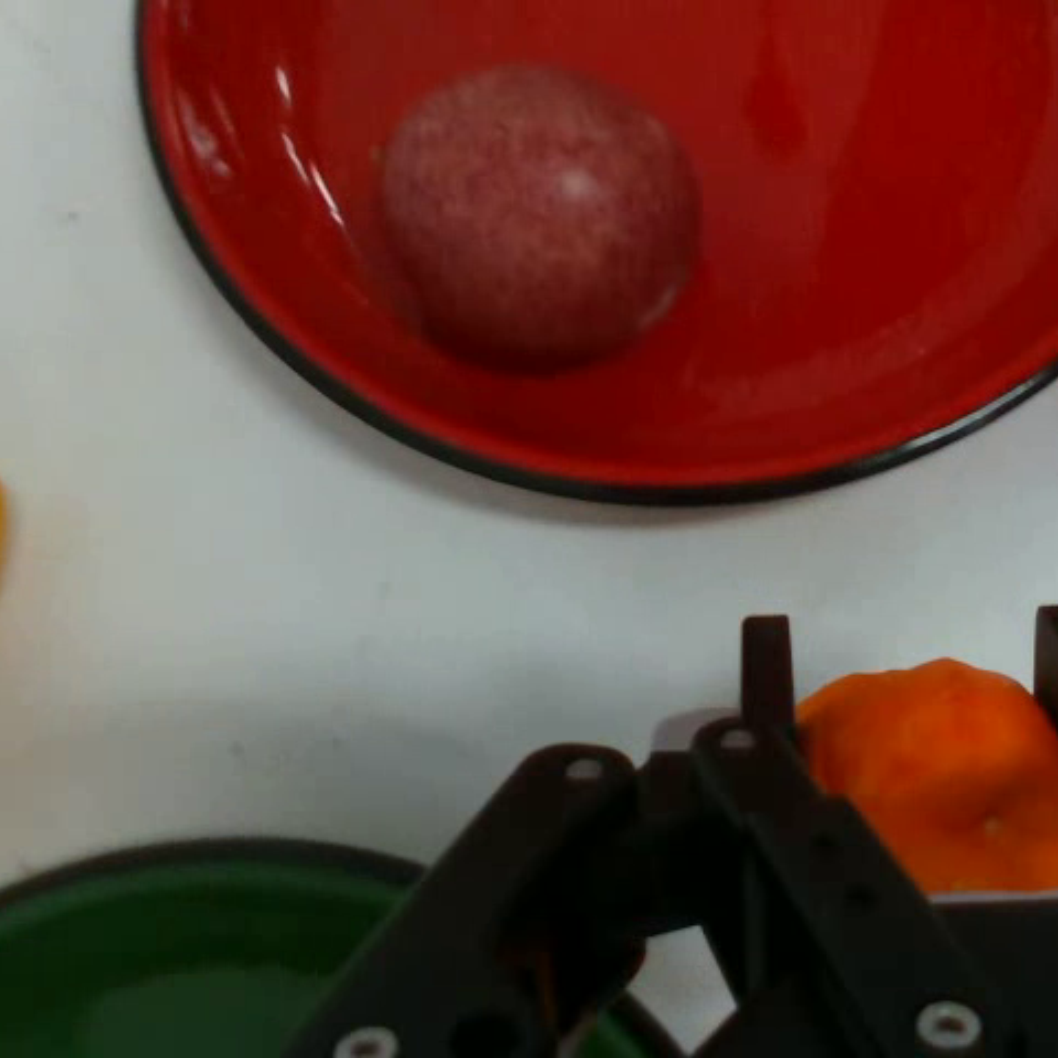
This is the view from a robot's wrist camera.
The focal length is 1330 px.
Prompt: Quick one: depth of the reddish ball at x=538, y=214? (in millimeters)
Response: The reddish ball at x=538, y=214 sits about 248 millimeters away.

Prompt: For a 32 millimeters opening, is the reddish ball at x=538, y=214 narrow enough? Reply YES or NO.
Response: NO

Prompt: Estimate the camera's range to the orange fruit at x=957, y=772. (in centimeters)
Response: Somewhere near 16.7 centimeters.

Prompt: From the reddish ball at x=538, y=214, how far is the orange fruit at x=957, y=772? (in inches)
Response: About 5.3 inches.

